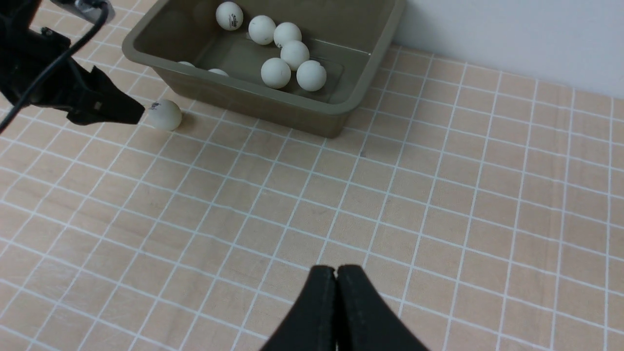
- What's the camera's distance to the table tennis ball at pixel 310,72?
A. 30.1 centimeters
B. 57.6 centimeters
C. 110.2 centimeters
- B.
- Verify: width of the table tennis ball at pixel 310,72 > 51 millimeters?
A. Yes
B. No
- B.
